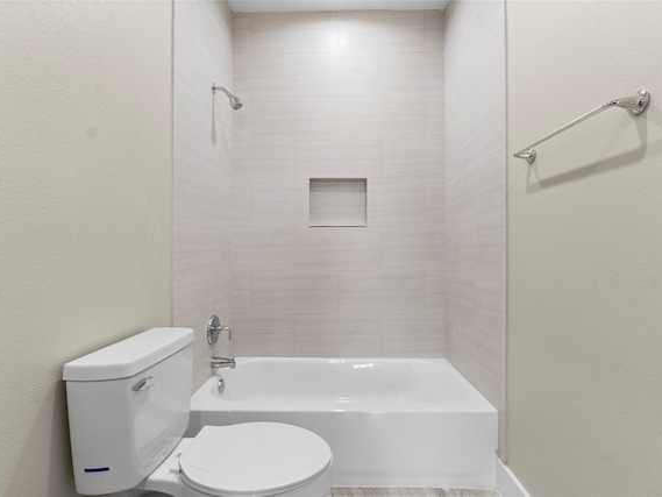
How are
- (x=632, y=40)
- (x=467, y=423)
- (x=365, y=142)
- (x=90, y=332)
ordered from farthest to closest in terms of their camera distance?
(x=365, y=142) → (x=467, y=423) → (x=90, y=332) → (x=632, y=40)

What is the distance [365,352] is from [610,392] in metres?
1.63

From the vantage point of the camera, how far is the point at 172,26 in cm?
168

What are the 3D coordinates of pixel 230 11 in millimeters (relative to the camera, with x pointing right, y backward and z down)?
(-646, -2532, -1539)

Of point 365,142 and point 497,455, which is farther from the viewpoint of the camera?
point 365,142

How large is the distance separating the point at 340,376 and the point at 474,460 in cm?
95

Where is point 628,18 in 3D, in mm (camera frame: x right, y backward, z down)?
(741, -947, -572)

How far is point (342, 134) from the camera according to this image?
8.29 feet

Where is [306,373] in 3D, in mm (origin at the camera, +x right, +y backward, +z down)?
(-153, -2465, 790)

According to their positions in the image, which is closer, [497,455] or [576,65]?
[576,65]

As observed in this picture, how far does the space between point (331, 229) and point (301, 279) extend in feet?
1.25

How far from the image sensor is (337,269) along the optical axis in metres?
2.55

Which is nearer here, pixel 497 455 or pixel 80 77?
pixel 80 77

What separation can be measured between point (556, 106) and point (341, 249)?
153 cm

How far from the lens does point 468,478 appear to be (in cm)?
171

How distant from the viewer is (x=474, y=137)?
6.56 feet

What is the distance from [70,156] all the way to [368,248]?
1784 mm

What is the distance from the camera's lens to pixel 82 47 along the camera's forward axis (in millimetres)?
1088

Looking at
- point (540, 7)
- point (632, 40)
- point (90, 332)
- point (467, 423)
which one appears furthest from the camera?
point (467, 423)

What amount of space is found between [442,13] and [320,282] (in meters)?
1.93

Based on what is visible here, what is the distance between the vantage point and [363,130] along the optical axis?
2.53 m

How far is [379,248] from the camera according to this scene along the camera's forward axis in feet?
8.33

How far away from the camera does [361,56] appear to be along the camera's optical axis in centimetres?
253
